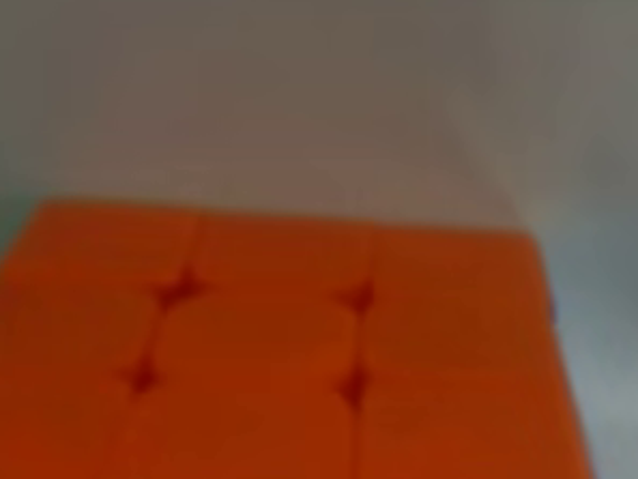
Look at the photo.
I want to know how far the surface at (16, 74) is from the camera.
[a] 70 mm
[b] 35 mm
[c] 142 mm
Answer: [c] 142 mm
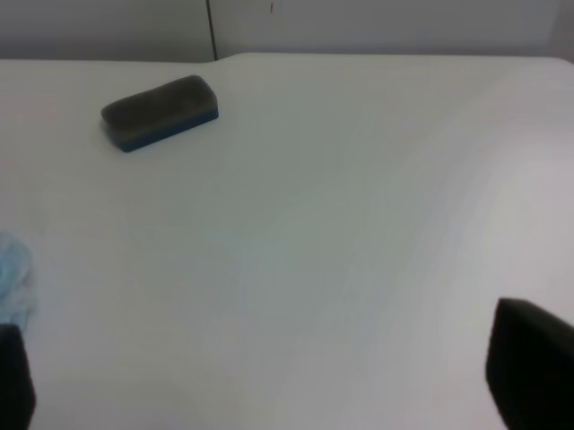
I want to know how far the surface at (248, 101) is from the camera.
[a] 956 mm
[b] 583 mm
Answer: [b] 583 mm
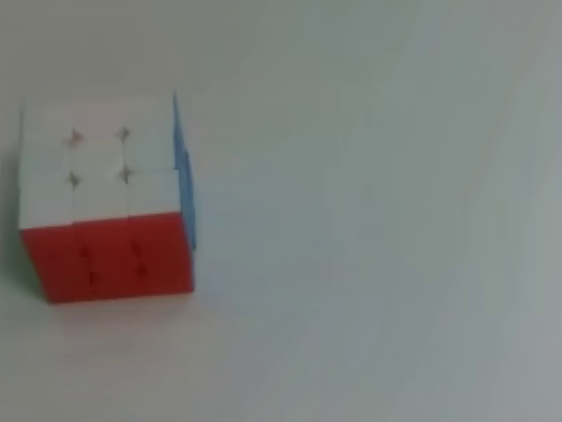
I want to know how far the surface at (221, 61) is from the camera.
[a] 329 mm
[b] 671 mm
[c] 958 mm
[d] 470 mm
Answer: [d] 470 mm
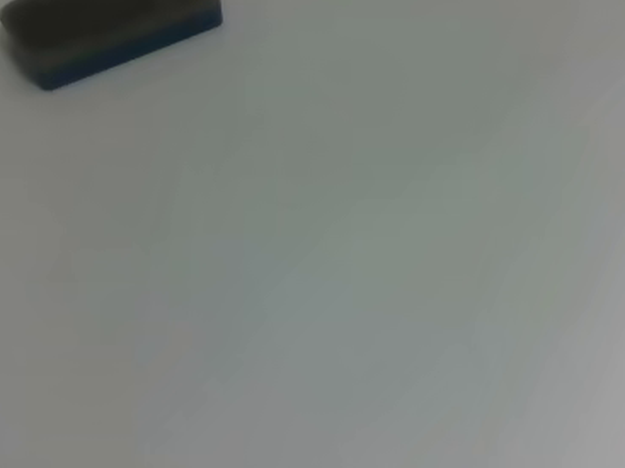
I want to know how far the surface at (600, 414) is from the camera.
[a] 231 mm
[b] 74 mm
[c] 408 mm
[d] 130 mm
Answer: [c] 408 mm
